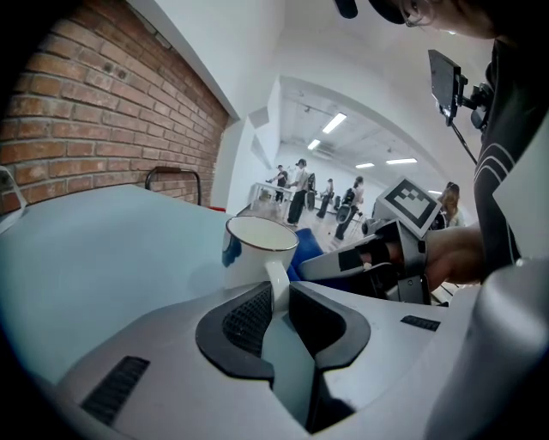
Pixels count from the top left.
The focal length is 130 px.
How far away from the viewer does point [360, 168] sit? Give it in cm. Roughly is fine. -> 479
Tell me the distance from the viewpoint to the mug near [257, 250]. Give it in cm. Roughly is fine. Answer not visible if you can't see it. -> 11
